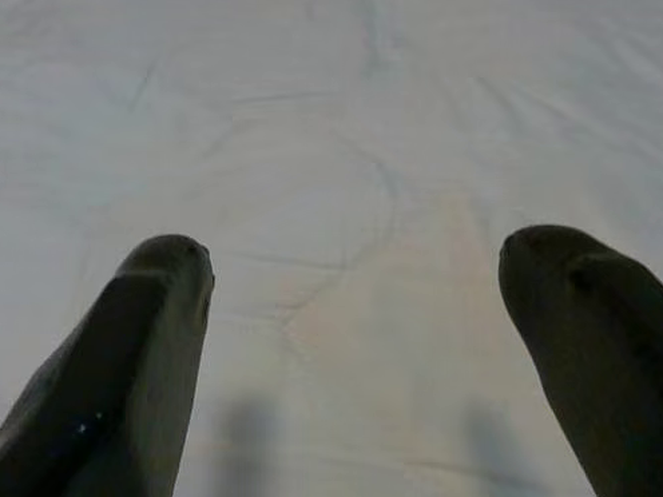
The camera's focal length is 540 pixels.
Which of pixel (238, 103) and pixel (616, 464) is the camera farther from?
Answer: pixel (238, 103)
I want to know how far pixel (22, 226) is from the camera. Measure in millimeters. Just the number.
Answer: 215
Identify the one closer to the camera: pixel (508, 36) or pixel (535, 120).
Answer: pixel (535, 120)
